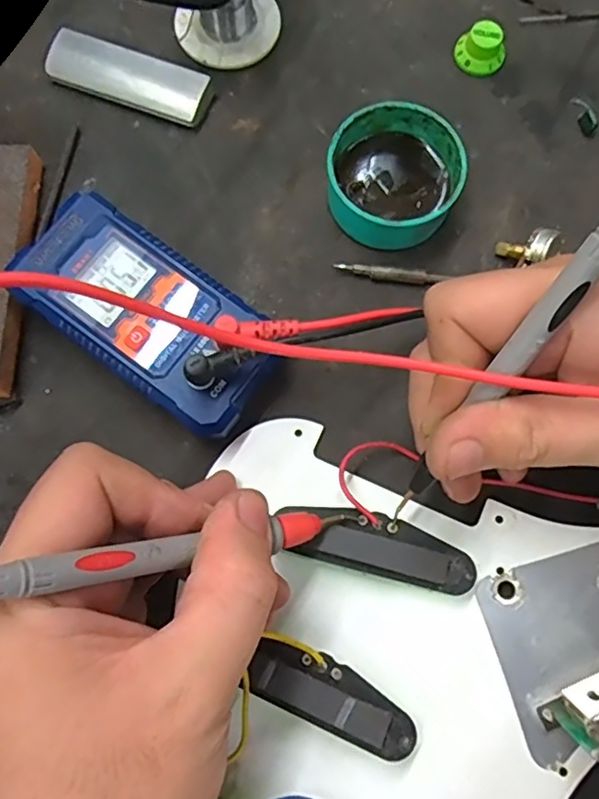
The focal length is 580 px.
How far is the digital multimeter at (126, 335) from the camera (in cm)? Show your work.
Opposite edges: (43, 235), (253, 392)
Real size ~ 11.4 cm
Size in pixels = sqrt((253 - 43)**2 + (392 - 235)**2) = 262 px
Distance from the camera = focal length * real size / size in pixels = 580 * 11.4 / 262 = 25.2 cm
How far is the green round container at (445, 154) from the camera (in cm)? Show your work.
Opposite edges: (396, 100), (396, 251)
Real size ~ 7.0 cm
Size in pixels = 251 - 100 = 151 px
Distance from the camera = focal length * real size / size in pixels = 580 * 7.0 / 151 = 26.9 cm
